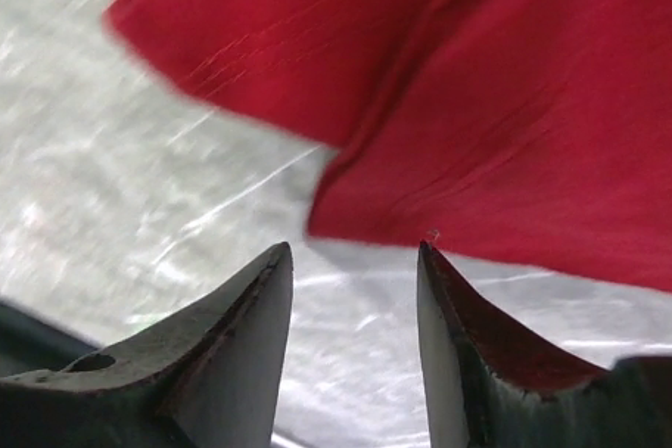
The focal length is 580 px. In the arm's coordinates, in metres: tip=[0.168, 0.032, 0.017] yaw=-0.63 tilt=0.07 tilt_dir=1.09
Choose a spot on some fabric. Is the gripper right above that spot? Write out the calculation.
Fabric: pixel (556, 42)
Going straight down, the gripper lands at: (353, 226)
Gap right in the image ≈ 0.042 m
Gap up in the image ≈ 0.058 m
Image right, in the arm's axes = (cos(yaw), sin(yaw)) = (cos(-0.63), sin(-0.63)) = (0.808, -0.589)
Image up, in the arm's axes = (-sin(yaw), cos(yaw)) = (0.589, 0.808)
Move = gap right × image right + gap up × image up = 0.042 × (0.808, -0.589) + 0.058 × (0.589, 0.808) = (0.068, 0.022) m
New position = tip + move = (0.168, 0.032) + (0.068, 0.022) = (0.236, 0.054) m
Distance to move = √(0.068² + 0.022²) = 0.071 m
Lined up (within 0.02 m)? 0.071 ≥ 0.02, so no
